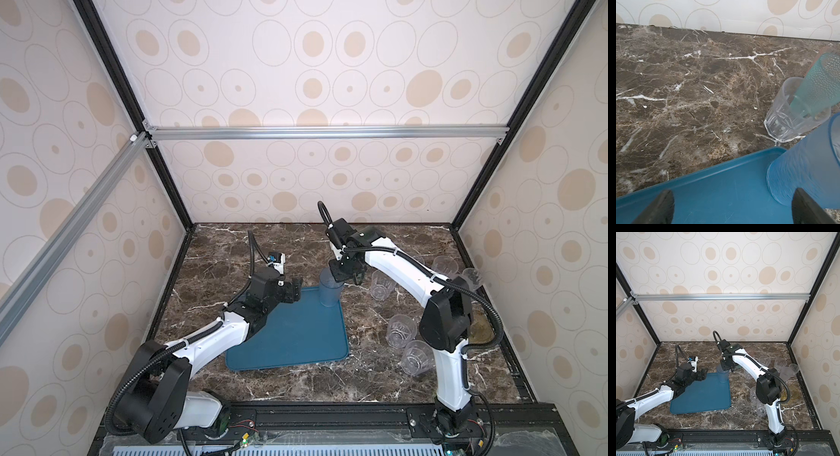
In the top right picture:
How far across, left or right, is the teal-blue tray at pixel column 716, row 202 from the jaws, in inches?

Something like 0.8 in left.

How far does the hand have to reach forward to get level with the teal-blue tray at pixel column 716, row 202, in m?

I'd say 0.079 m.

